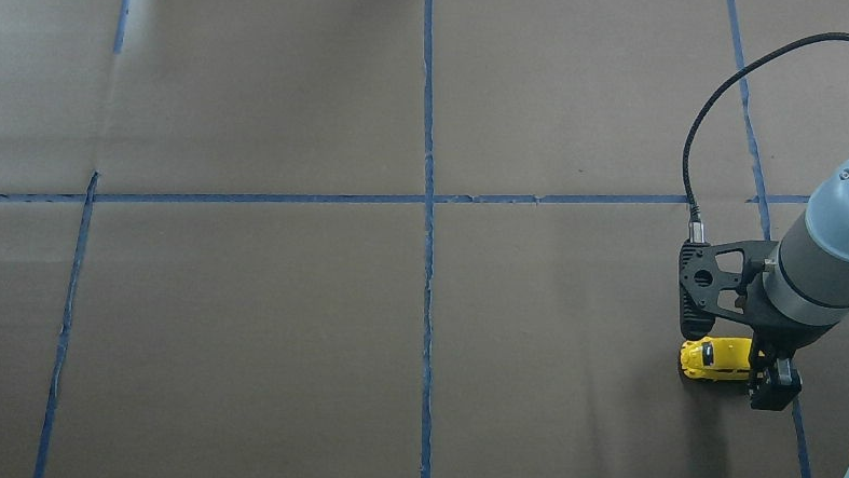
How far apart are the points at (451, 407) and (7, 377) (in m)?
0.484
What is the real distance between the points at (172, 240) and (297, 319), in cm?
18.0
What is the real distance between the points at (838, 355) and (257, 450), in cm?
64.0
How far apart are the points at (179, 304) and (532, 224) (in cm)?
41.5
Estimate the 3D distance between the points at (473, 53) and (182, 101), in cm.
37.1
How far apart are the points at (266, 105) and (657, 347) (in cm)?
55.4
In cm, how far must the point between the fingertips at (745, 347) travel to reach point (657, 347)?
9.7
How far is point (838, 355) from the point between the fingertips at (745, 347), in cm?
14.3
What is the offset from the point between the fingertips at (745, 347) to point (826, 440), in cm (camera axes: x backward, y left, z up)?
-3.0, -9.8, -10.1
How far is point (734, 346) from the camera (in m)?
0.779
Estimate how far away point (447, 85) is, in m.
0.954
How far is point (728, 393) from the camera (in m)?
0.819
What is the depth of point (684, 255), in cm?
64.2
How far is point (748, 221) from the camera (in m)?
0.891
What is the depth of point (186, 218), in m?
0.889
